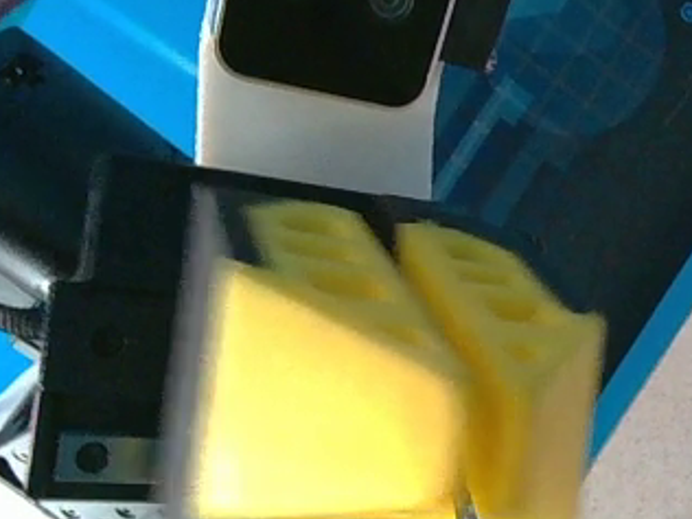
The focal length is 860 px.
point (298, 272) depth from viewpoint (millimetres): 115
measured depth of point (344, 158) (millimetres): 179
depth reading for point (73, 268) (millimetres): 231
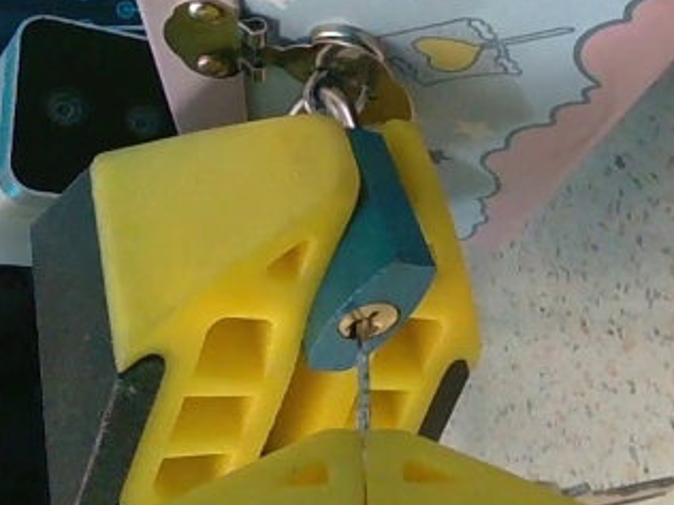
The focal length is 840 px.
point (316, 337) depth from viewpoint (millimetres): 109
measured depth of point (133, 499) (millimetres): 114
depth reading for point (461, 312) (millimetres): 122
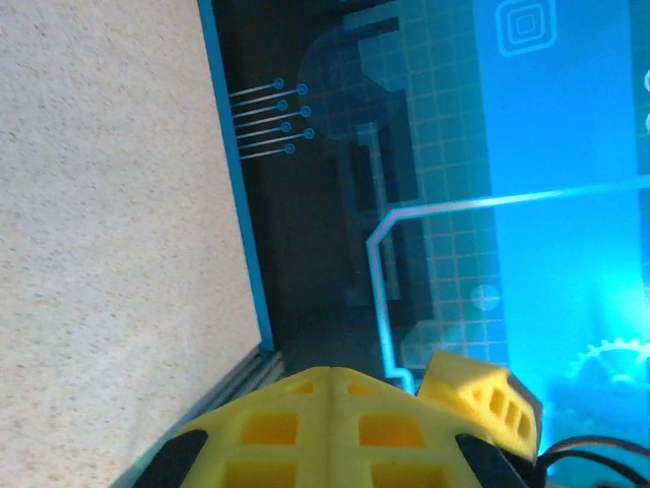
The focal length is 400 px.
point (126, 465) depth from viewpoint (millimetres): 391
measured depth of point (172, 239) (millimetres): 499
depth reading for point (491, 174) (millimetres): 605
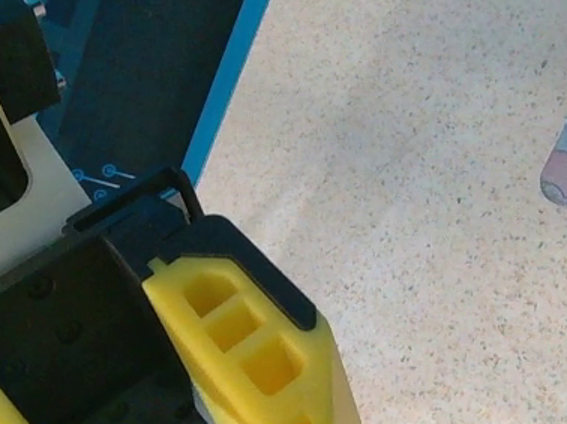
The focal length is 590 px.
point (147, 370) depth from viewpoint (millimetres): 161
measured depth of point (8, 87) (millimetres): 116
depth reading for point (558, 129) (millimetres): 395
